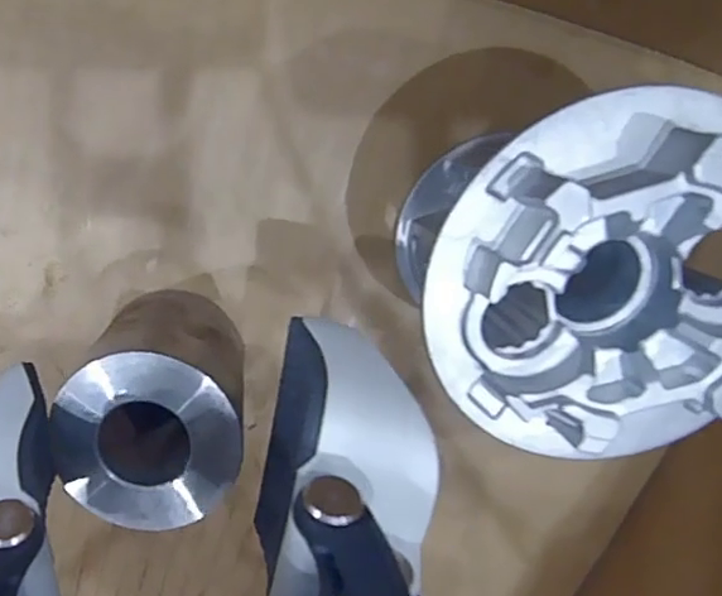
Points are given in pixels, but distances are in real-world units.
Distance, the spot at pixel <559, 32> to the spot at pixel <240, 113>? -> Approximately 6.9 centimeters.
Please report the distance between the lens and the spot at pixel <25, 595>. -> Approximately 7.3 centimeters.
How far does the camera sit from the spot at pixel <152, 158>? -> Approximately 13.9 centimeters.
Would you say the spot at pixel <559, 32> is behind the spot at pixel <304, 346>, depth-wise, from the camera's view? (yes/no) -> Yes.
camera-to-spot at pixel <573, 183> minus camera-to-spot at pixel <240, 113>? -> Approximately -4.1 centimeters.
